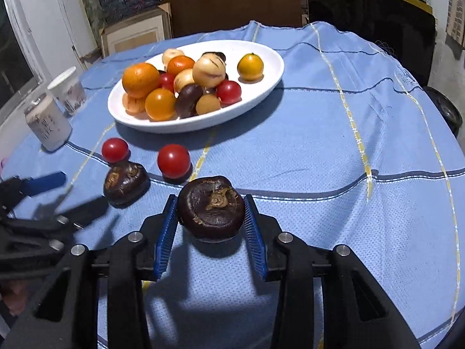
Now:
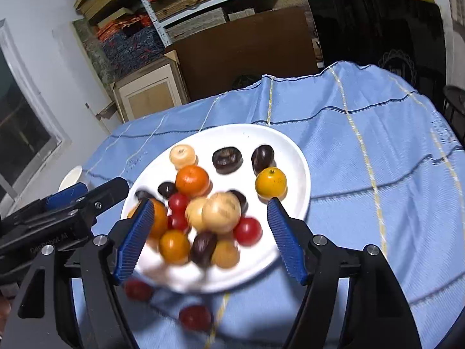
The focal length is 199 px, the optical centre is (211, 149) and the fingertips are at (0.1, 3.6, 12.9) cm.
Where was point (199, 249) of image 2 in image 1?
[186, 92]
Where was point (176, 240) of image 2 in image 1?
[164, 95]
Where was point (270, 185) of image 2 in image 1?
[249, 63]
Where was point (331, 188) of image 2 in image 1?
[302, 84]
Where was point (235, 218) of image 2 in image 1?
[221, 73]
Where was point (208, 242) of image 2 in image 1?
[195, 88]
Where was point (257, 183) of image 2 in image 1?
[239, 62]
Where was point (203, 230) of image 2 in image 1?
[190, 83]
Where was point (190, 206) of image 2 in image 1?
[179, 75]
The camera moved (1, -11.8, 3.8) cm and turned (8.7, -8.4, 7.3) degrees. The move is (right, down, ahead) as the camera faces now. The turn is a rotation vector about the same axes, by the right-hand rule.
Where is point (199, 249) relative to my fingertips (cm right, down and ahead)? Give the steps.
Match in image 1: (186, 92)
Lens distortion: too large to triangulate
Depth by eye ≈ 16.8 cm
Right of the camera ≈ -1.1 cm
Down from the camera ≈ 9.3 cm
From the fingertips = (right, down, depth) - fingertips = (-1.1, 9.3, 16.8) - (0.1, 3.6, 12.9) = (-1.2, 5.7, 3.9) cm
If I closed now, would that point be between the fingertips? no
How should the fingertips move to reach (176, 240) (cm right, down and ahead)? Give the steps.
Match in image 1: (164, 95)
Lens distortion: too large to triangulate
Depth by eye ≈ 18.6 cm
Right of the camera ≈ -3.6 cm
Down from the camera ≈ 9.3 cm
From the fingertips = (right, down, depth) - fingertips = (-3.6, 9.3, 18.6) - (0.1, 3.6, 12.9) = (-3.7, 5.7, 5.7) cm
If I closed now, would that point be between the fingertips? no
